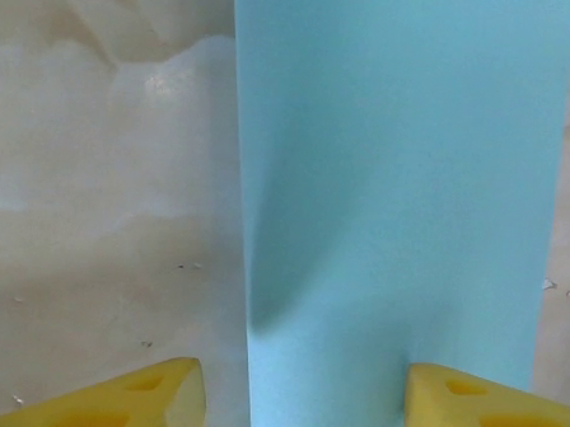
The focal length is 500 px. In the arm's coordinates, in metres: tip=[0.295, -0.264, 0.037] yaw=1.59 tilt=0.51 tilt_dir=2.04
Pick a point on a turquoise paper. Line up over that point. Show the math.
Turquoise paper: at (406, 22)
Spot straight below the gripper: (283, 361)
Offset right in the image ≈ 0.025 m
Offset up in the image ≈ 0.068 m
Image right, in the arm's axes = (cos(yaw), sin(yaw)) = (cos(1.59), sin(1.59)) = (-0.019, 1.000)
Image up, in the arm's axes = (-sin(yaw), cos(yaw)) = (-1.000, -0.019)
Move = offset right × image right + offset up × image up = 0.025 × (-0.019, 1.000) + 0.068 × (-1.000, -0.019) = (-0.068, 0.024) m
Goal = tip + move = (0.295, -0.264) + (-0.068, 0.024) = (0.227, -0.240) m
Distance to move = √((-0.068)² + 0.024²) = 0.072 m
Lined up before moving (within 0.02 m)? 0.072 ≥ 0.02, so no
